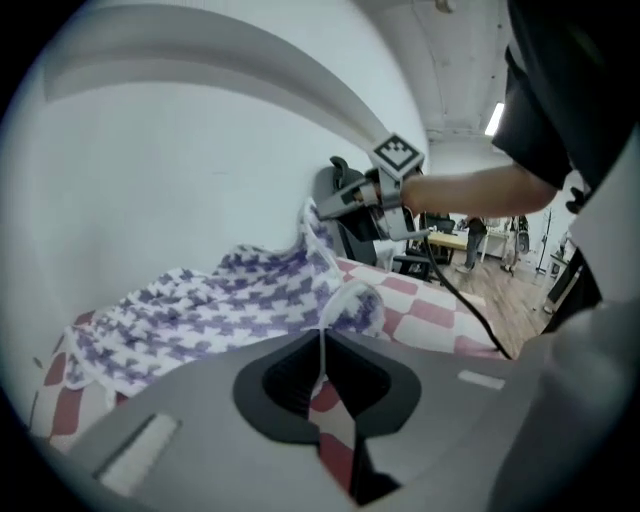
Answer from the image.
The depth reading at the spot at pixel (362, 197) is 21.4 cm.
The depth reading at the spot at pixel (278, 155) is 48.3 cm.
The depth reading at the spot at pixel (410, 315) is 23.3 cm.
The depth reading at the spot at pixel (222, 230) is 41.1 cm.
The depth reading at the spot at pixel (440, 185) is 17.3 cm.
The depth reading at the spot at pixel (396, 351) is 6.9 cm.
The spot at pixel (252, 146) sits 40.7 cm from the camera.
